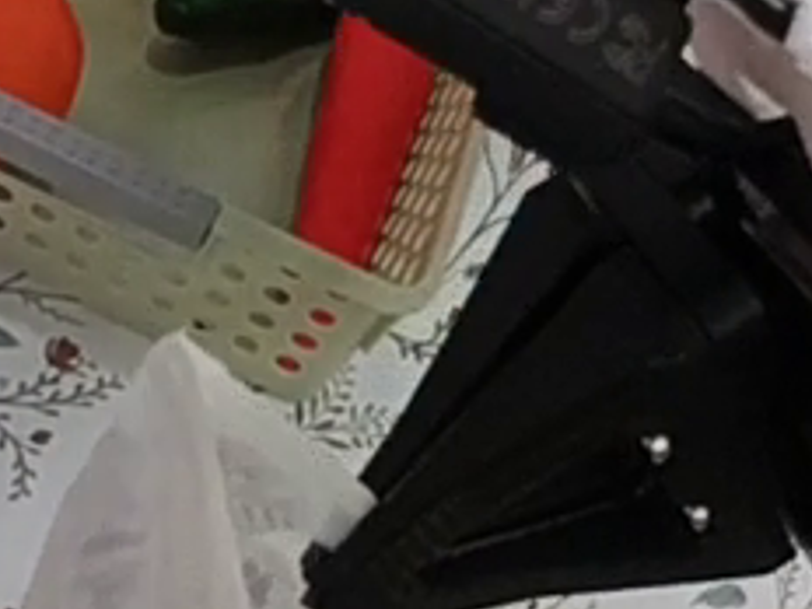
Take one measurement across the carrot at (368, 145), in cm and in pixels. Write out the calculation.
Real span ≈ 3.4 cm
Endpoints: (318, 128), (407, 158)
Apparent span = √((407 − 318)² + (158 − 128)²) = 94 px
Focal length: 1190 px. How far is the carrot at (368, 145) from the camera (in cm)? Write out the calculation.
Depth = focal length × real span / apparent span = 1190 × 3.4 / 94 = 43.0 cm
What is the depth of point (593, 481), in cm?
20.6
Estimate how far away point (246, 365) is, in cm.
38.1
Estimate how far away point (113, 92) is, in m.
0.419
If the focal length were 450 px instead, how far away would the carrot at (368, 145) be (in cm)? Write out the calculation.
Depth = focal length × real span / apparent span = 450 × 3.4 / 94 = 16.3 cm
